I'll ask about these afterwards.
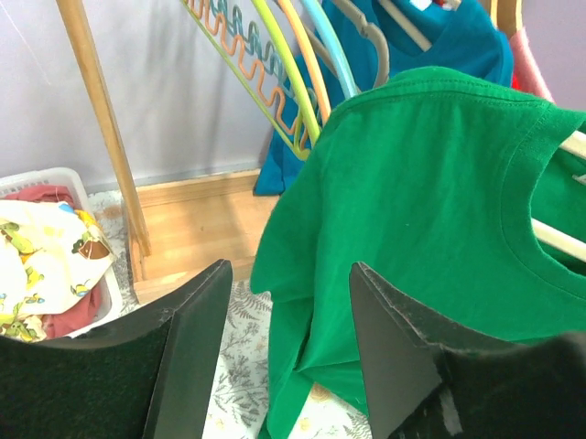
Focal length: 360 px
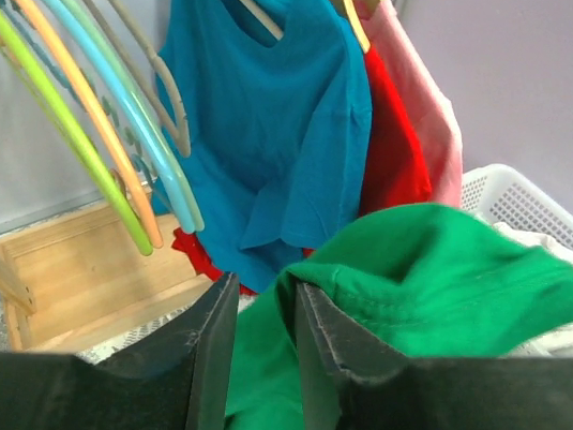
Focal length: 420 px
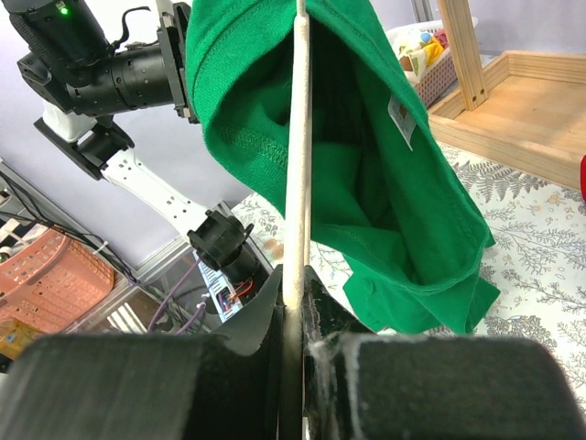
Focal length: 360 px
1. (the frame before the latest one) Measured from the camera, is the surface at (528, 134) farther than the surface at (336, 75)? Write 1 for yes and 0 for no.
1
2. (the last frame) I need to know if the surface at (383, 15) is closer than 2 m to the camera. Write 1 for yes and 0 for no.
1
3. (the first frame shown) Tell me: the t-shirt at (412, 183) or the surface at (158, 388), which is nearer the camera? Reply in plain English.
It looks like the surface at (158, 388) is nearer.
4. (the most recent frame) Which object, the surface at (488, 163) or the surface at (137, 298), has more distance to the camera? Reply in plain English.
Looks like the surface at (137, 298).
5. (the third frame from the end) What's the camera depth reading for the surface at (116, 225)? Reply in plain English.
0.716 m.
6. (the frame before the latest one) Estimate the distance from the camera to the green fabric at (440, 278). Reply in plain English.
0.144 m from the camera.
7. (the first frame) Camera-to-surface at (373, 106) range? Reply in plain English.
0.214 m or so.
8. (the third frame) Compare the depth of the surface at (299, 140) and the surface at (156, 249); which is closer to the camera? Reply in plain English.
It's the surface at (299, 140).
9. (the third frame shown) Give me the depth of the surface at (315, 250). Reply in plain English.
About 0.666 m from the camera.
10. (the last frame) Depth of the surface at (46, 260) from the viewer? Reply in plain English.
Estimated at 0.843 m.
